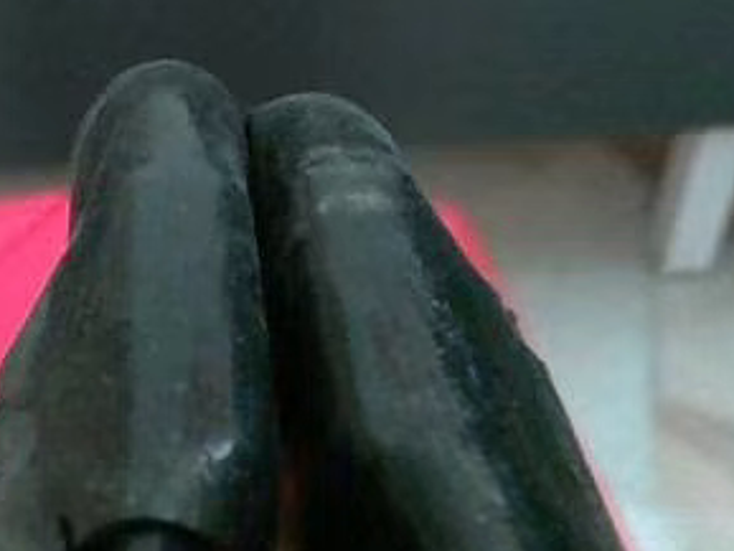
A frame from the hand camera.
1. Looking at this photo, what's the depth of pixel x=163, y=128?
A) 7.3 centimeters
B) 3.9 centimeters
A
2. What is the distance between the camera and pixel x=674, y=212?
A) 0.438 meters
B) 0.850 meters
B
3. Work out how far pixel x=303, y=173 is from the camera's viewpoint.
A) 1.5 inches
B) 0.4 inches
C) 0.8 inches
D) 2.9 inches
D
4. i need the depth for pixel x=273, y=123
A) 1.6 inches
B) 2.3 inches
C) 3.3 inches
C
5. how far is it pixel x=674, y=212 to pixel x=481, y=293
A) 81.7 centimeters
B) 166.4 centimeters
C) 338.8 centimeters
A
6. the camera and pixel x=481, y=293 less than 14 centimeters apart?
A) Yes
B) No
A
